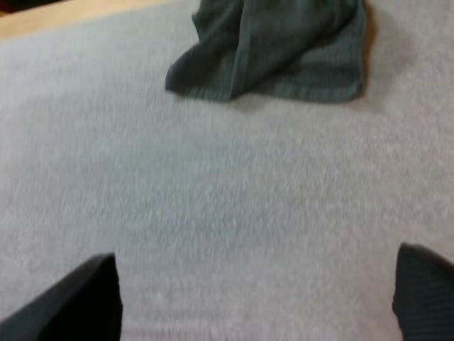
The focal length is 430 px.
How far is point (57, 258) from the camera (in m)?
0.486
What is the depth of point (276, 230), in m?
0.423
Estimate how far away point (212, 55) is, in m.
0.520
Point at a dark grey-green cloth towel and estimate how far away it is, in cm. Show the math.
Location: (289, 49)
Edges: (187, 51), (362, 51)
Apparent size = 362 - 187 = 175 px
Actual size ~ 20.3 cm
Distance from the camera = focal length * actual size / apparent size = 430 * 20.3 / 175 = 49.9 cm
